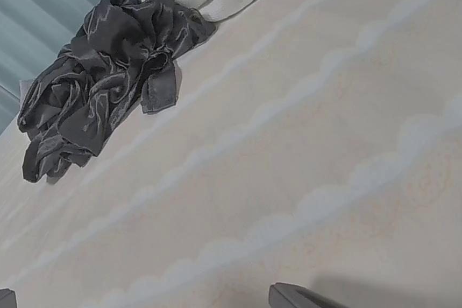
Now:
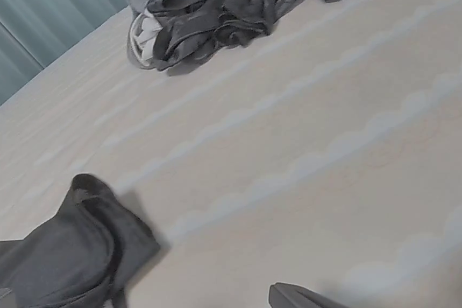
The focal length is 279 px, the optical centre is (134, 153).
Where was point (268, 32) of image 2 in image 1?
[96, 154]
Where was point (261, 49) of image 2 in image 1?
[85, 177]
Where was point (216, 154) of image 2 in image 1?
[31, 288]
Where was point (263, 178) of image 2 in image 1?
out of view
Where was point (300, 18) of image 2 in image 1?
[120, 138]
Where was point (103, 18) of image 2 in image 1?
hidden
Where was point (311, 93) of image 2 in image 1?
[79, 253]
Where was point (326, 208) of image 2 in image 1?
out of view
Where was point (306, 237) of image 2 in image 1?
out of view
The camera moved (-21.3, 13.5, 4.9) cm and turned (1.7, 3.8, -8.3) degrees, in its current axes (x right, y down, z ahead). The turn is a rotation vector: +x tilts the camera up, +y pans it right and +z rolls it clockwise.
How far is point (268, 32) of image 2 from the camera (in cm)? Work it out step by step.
In image 1: (96, 154)
Lens distortion: too large to triangulate
Estimated depth ≈ 27.4 cm
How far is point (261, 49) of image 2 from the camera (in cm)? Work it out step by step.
In image 1: (85, 177)
Lens distortion: too large to triangulate
Estimated depth ≈ 26.8 cm
